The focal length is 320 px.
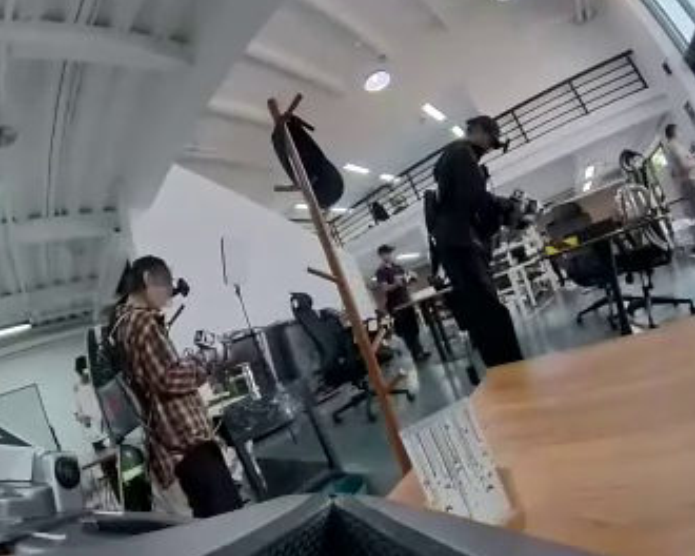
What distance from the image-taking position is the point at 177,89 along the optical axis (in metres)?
1.743

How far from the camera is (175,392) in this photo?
1.052 m

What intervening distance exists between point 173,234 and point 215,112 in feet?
8.700

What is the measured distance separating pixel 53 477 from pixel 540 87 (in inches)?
279.68

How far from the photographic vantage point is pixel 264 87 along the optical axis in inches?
183.37

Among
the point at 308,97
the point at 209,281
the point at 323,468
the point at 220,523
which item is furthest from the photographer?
the point at 308,97

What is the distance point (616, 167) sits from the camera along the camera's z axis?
4.757 m

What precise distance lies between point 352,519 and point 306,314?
251.1 centimetres

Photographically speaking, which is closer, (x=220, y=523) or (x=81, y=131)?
(x=220, y=523)

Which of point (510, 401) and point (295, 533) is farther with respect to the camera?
point (510, 401)

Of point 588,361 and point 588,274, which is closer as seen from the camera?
point 588,361

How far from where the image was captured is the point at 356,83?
5322 millimetres

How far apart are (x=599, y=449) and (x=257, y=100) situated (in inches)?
220.79

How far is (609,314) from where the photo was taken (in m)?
2.278

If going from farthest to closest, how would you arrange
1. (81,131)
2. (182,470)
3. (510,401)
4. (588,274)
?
(588,274) > (81,131) > (182,470) > (510,401)

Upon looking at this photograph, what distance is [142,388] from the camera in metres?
1.031

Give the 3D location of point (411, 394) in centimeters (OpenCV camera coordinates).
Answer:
(53.0, 93.9, 244.0)

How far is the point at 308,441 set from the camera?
6.736 feet

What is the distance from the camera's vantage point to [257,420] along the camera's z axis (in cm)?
126.2

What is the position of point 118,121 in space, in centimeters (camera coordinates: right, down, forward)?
(-157.4, -116.4, 189.5)

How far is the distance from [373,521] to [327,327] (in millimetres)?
2563

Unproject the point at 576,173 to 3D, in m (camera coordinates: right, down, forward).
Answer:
(4.177, -2.048, 5.204)

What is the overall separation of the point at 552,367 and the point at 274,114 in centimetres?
101.0
